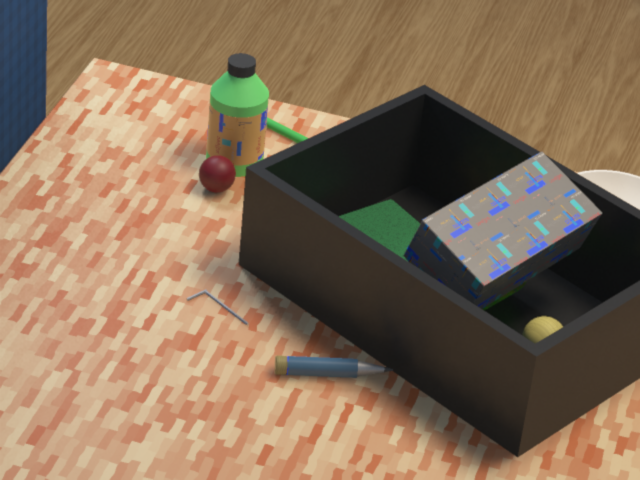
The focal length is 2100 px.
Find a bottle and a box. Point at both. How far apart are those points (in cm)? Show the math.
Bottle: at (238, 114), depth ≈ 222.5 cm
Box: at (504, 231), depth ≈ 200.5 cm
Gap in the image plane ≈ 29.1 cm
Depth gap = 222.5 − 200.5 = 22.0 cm
Total distance = √(gap in the image plane² + depth gap²) = √(29.1² + 22.0²) = 36.5 cm
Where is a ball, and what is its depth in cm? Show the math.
Position in the image: (217, 173)
Edges: (217, 155), (217, 192)
Size in the image = 192 − 155 = 37 px
Physical size ≈ 3.9 cm
Depth = focal length × physical size / size in the image = 2100 × 3.9 / 37 = 221.4 cm
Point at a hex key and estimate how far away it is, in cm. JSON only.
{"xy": [219, 302], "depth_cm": 208.3}
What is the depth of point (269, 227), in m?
2.080
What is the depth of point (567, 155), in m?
3.852
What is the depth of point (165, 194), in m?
2.233
